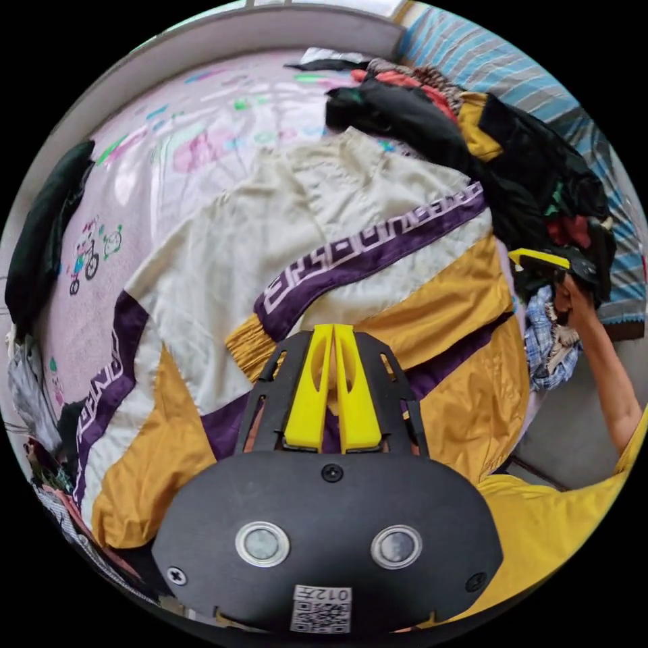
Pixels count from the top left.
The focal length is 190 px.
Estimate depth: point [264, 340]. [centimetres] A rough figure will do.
It's 22 centimetres away.

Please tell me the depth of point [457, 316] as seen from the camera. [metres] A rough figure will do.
Close to 0.27 metres.

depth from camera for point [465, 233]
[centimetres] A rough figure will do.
Somewhere near 31 centimetres.

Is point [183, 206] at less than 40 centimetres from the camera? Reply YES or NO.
YES

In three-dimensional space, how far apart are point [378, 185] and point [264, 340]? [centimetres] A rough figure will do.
Best guess: 33 centimetres.

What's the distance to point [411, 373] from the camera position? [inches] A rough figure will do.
About 11 inches.

